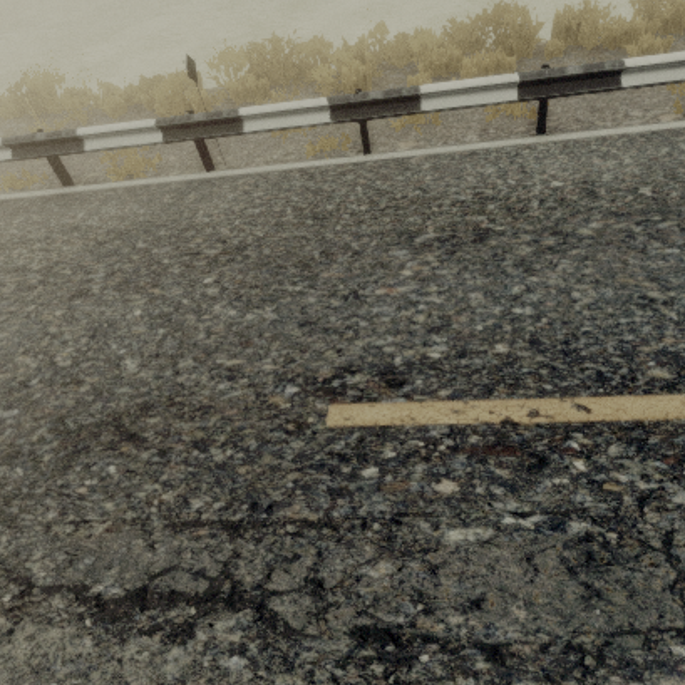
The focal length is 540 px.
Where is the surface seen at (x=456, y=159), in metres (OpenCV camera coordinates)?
(1.25, -2.01, 5.71)

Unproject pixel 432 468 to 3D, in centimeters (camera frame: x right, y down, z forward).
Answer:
(55, 74, 328)

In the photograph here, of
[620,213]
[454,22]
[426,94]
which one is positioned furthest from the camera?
[454,22]

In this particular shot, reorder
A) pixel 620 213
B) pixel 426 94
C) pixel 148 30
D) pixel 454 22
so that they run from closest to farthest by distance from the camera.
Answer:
1. pixel 620 213
2. pixel 426 94
3. pixel 454 22
4. pixel 148 30

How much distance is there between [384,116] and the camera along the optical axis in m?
5.60

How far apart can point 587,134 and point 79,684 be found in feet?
20.6

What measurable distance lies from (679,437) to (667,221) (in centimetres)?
215

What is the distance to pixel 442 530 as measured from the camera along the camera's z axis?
3.04 m

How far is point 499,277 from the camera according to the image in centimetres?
426

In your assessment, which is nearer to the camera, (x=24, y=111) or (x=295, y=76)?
(x=295, y=76)

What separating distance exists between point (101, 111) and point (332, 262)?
6.69 m

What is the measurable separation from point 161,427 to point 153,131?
12.8ft

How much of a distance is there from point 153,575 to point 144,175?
5.27 m

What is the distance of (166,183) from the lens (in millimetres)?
6487

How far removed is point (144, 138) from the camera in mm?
6121

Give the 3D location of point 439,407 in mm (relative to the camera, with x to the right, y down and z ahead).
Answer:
(639, 414, 3543)

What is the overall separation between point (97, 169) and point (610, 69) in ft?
21.5

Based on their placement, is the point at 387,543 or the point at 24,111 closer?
the point at 387,543

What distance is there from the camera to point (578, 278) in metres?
4.10

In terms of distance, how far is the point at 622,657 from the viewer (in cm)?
253

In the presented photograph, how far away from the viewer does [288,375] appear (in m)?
3.95

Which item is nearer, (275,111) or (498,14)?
(275,111)

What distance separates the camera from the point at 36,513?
3.56 meters
